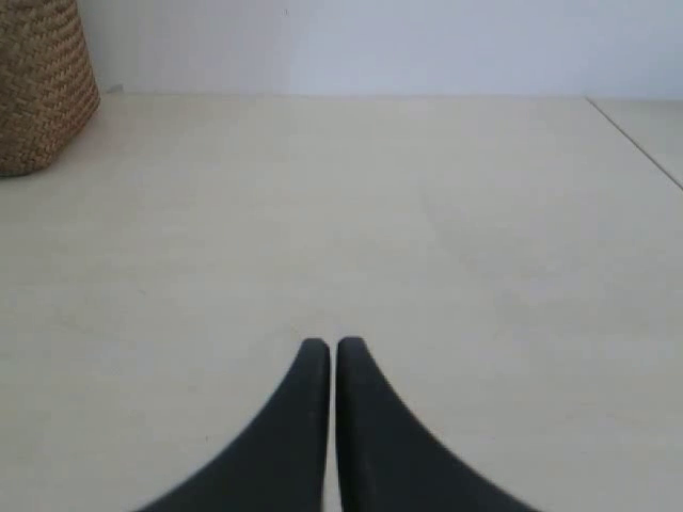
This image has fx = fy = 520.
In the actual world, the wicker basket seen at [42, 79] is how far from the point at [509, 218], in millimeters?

428

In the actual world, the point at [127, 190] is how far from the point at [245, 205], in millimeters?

110

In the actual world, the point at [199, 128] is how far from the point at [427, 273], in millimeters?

323

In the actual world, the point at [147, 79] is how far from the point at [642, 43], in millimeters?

601

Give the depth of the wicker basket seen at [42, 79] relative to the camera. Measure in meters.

0.469

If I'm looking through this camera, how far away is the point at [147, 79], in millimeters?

636

